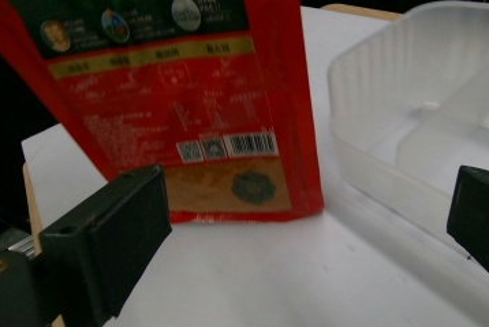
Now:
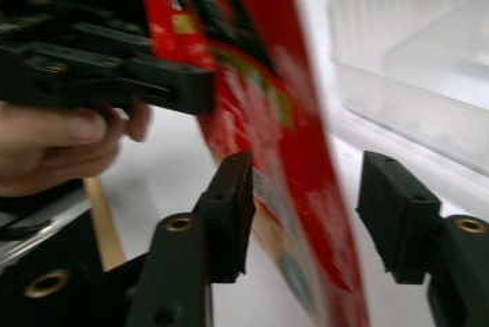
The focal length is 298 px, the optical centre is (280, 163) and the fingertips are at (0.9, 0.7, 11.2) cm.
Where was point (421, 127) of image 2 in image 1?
[437, 224]
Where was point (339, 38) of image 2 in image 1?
[339, 107]
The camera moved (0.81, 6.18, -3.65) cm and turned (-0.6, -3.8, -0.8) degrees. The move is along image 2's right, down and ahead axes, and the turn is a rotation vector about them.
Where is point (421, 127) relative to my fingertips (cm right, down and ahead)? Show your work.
Same point in image 1: (437, 224)
Lens distortion: small
Without the rotation = (437, 224) rotated by (0.6, 3.8, 0.8) degrees = (462, 225)
Parallax in y = 225 - 127 = 98 px
Pixels from centre = 225 - 163 = 62 px
Depth = (focal length * move down - pixels from centre * move ahead) / parallax = (298 * 6.18 - 62 * (-3.65)) / 98 = (1841.64 - (-226.3)) / 98 = 2067.94 / 98 = 21.1 cm
Right of the camera = (x - centre x) * depth / focal length = (421 - 280) * 21.1 / 298 = 10.0 cm
Down from the camera = (y - centre y) * depth / focal length = (127 - 163) * 21.1 / 298 = -2.5 cm
From the fingertips = (right, down, depth) - fingertips = (10.0, -2.5, 21.1) - (0.9, 0.7, 11.2) = (9.1, -3.2, 9.9) cm
If I closed now, would that point be between the fingertips? no
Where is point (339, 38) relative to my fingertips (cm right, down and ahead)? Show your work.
Same point in image 1: (339, 107)
Lens distortion: small
Without the rotation = (339, 107) rotated by (0.6, 3.8, 0.8) degrees = (361, 104)
Parallax in y = 104 - 38 = 66 px
Pixels from centre = 104 - 163 = -59 px
Depth = (focal length * move down - pixels from centre * move ahead) / parallax = (298 * 6.18 - (-59) * (-3.65)) / 66 = (1841.64 - 215.35) / 66 = 1626.29 / 66 = 24.6 cm
Right of the camera = (x - centre x) * depth / focal length = (339 - 280) * 24.6 / 298 = 4.9 cm
Down from the camera = (y - centre y) * depth / focal length = (38 - 163) * 24.6 / 298 = -10.3 cm
From the fingertips = (right, down, depth) - fingertips = (4.9, -10.3, 24.6) - (0.9, 0.7, 11.2) = (4.0, -11.0, 13.4) cm
If I closed now, would that point be between the fingertips? no
